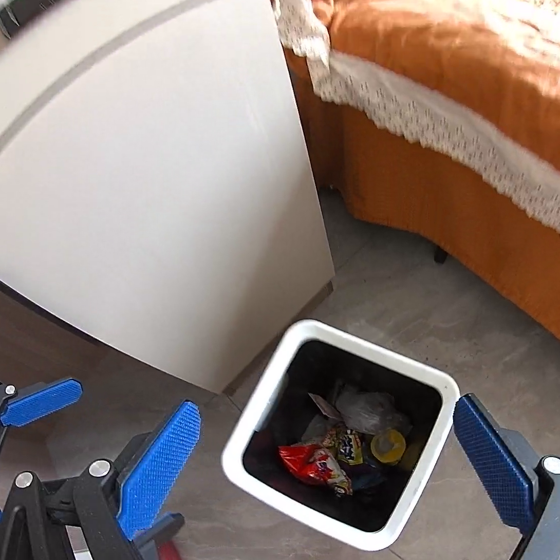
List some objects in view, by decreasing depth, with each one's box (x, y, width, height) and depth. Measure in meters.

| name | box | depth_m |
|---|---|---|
| yellow plastic cup | [370, 429, 36, 36] | 0.479 |
| clear plastic bag | [335, 386, 77, 51] | 0.461 |
| red snack wrapper | [278, 444, 74, 52] | 0.421 |
| white trash bin | [222, 320, 237, 231] | 0.406 |

